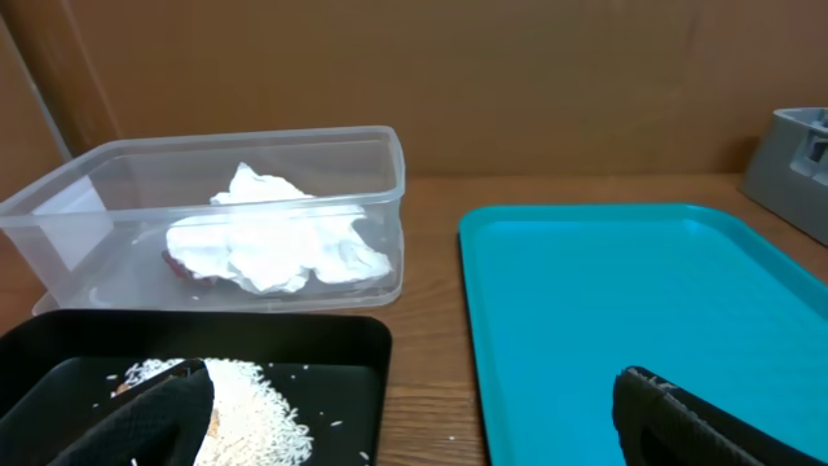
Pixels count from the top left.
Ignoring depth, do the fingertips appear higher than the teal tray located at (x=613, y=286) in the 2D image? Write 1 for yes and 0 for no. 0
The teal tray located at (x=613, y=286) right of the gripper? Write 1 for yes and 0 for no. 1
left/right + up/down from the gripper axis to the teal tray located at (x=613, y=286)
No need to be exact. right by 0.18 meters and down by 0.14 meters
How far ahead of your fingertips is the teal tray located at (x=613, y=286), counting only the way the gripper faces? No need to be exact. 0.26 meters
